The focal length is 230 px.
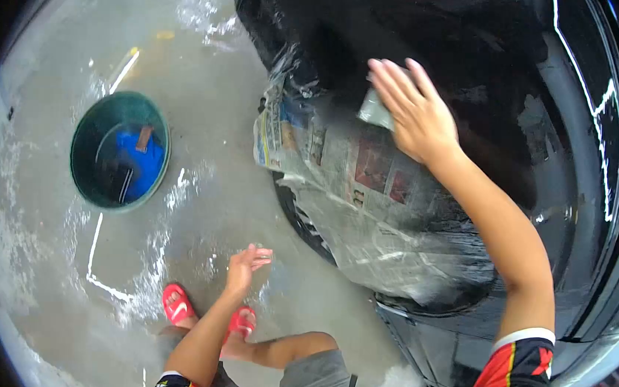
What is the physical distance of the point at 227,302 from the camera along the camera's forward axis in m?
0.35

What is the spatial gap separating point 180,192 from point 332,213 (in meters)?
0.53

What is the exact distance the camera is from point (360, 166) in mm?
507

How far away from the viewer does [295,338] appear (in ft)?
1.90

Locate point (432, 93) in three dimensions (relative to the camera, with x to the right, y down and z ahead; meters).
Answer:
(0.171, -0.143, 0.264)

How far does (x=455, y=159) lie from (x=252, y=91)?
34.41 inches

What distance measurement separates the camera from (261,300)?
85.4 cm

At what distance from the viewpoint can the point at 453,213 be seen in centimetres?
38.8

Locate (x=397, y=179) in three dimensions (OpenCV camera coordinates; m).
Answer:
(0.188, -0.030, 0.460)

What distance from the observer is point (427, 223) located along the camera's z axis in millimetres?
438

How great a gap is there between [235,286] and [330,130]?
1.268ft

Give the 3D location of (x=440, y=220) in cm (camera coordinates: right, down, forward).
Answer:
(27.0, 5.4, 41.5)

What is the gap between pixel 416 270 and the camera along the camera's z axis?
552 mm

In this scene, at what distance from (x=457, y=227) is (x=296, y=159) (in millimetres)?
455

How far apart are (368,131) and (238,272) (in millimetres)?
381

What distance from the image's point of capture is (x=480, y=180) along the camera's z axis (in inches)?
9.31

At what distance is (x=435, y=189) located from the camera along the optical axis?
41.2 centimetres

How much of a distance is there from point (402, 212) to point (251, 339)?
80.5 centimetres
